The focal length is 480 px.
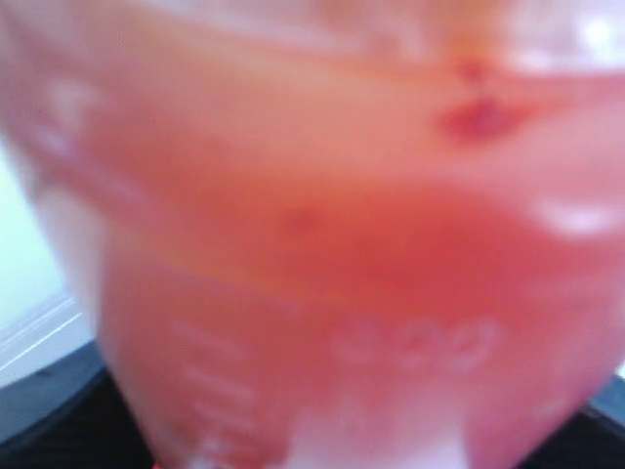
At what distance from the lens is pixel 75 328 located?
0.251 meters

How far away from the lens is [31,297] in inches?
10.33

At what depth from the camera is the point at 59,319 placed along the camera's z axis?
25.4cm

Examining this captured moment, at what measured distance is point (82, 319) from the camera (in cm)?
25.4
